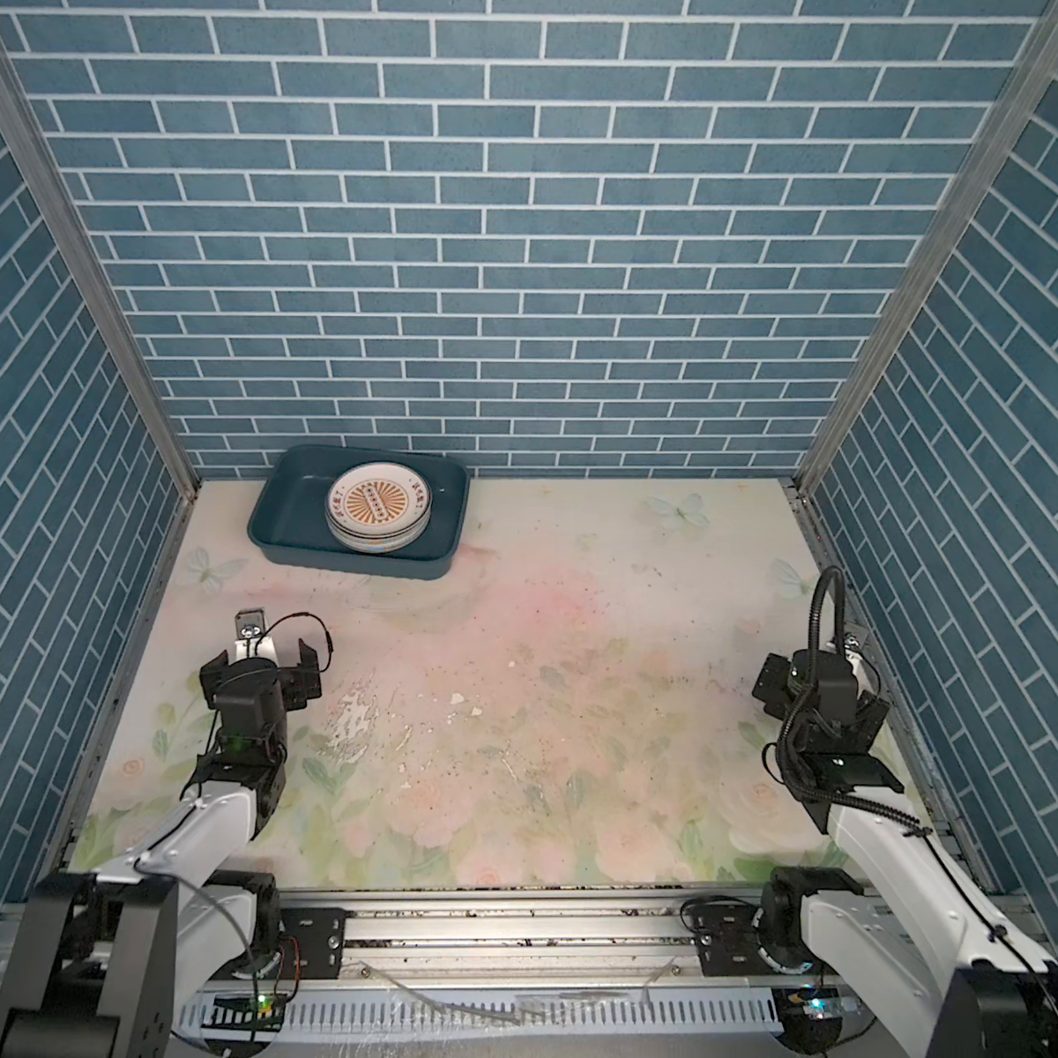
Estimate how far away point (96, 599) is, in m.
0.987
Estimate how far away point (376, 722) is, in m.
0.938
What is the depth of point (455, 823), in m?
0.846
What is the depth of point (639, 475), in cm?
130.0
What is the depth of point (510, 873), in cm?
80.7
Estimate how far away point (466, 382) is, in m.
1.114
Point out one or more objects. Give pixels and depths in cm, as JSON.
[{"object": "teal plastic bin", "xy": [291, 532], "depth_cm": 116.3}, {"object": "orange sunburst plate", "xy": [375, 506], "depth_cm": 113.0}]
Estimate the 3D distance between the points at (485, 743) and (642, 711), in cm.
23.4
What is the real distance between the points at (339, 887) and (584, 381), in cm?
84.5
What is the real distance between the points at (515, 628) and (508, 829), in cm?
30.8
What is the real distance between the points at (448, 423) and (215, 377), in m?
0.409
